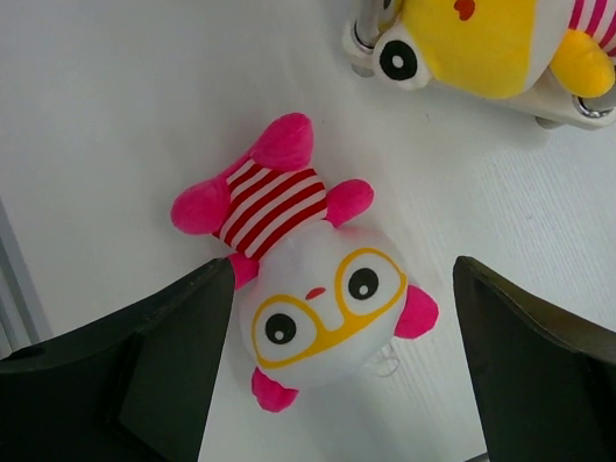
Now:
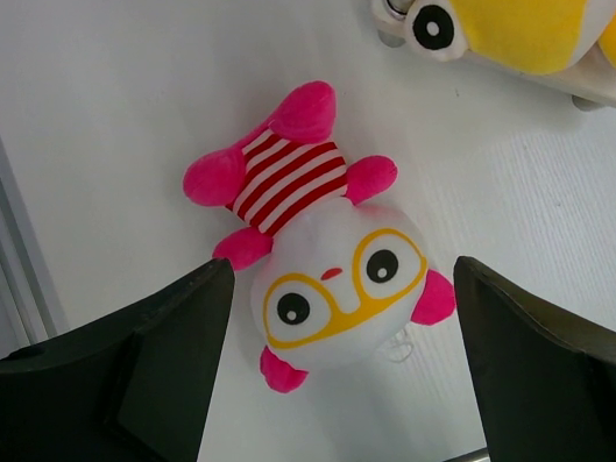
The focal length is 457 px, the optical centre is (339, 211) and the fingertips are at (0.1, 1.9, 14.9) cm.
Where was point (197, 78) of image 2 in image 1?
[181, 113]
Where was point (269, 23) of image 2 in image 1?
[248, 60]
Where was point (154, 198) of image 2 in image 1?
[143, 228]
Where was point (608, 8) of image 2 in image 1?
[553, 38]
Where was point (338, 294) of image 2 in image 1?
[322, 313]
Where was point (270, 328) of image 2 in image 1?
[259, 349]
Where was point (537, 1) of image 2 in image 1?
[488, 35]
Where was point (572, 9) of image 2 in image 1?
[520, 41]
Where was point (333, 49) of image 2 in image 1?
[309, 82]
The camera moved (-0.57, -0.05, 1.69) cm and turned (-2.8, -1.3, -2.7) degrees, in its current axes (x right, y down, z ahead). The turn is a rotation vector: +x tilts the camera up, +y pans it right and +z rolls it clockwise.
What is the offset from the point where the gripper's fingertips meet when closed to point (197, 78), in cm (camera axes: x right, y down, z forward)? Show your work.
Match in image 1: (181, 113)
Lens distortion: small
Corrected for the turn = (181, 113) rotated by (2.8, 1.3, 2.7) degrees = (196, 83)
Parallax in y = 83 - 78 = 5 px, too small to triangulate
Estimated depth ≈ 35.1 cm
Right of the camera = (x - centre x) * depth / focal length = (197 - 339) * 35.1 / 457 = -10.9 cm
Down from the camera = (y - centre y) * depth / focal length = (78 - 211) * 35.1 / 457 = -10.2 cm
Offset = (right, down, depth) - fingertips = (-10.9, -10.2, 35.1) - (0.1, 1.9, 14.9) = (-11.0, -12.1, 20.2) cm
Would the fingertips close on that exact spot? no
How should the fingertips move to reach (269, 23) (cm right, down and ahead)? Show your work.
Match in image 1: (248, 60)
Lens distortion: small
Corrected for the turn = (248, 60) rotated by (2.8, 1.3, 2.7) degrees = (265, 32)
Parallax in y = 32 - 23 = 9 px, too small to triangulate
Estimated depth ≈ 34.9 cm
Right of the camera = (x - centre x) * depth / focal length = (269 - 339) * 34.9 / 457 = -5.3 cm
Down from the camera = (y - centre y) * depth / focal length = (23 - 211) * 34.9 / 457 = -14.4 cm
Offset = (right, down, depth) - fingertips = (-5.3, -14.4, 34.9) - (0.1, 1.9, 14.9) = (-5.4, -16.3, 20.0) cm
Would the fingertips close on that exact spot? no
